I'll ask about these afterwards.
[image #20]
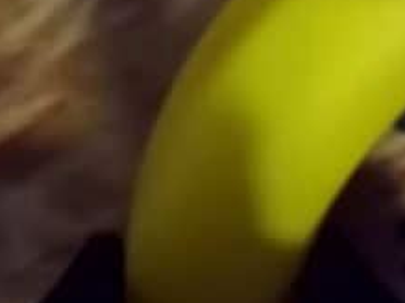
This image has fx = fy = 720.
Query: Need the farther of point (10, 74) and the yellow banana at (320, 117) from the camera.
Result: point (10, 74)
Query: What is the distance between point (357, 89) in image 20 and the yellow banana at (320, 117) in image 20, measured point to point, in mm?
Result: 7 millimetres
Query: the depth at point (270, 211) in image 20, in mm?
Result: 107 millimetres
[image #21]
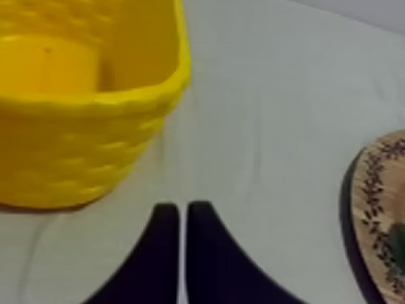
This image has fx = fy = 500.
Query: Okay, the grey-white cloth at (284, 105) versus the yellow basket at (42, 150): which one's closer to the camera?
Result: the yellow basket
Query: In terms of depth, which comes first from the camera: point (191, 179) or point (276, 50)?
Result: point (191, 179)
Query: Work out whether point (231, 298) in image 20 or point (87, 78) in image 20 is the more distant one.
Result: point (87, 78) in image 20
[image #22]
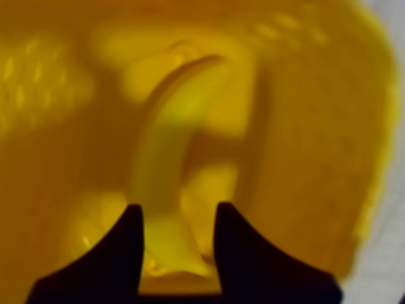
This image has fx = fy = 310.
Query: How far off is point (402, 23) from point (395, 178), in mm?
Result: 132 millimetres
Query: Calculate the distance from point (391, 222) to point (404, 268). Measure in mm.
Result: 60 millimetres
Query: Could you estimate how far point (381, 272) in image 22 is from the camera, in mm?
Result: 246 millimetres
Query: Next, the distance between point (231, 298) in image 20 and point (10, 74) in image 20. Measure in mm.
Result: 67 millimetres
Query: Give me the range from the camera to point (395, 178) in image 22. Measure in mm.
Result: 233 millimetres
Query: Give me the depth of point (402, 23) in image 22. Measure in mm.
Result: 208 millimetres
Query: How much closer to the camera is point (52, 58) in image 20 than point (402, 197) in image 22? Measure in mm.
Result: 92 millimetres
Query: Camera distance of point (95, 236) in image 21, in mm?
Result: 341 millimetres
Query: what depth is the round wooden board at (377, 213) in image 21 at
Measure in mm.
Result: 423 millimetres
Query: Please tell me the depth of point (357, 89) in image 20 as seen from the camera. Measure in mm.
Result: 100 millimetres
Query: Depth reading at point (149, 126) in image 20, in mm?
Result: 146 millimetres
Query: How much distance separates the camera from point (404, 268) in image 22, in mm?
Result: 245 millimetres
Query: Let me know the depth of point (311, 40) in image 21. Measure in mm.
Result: 661 millimetres
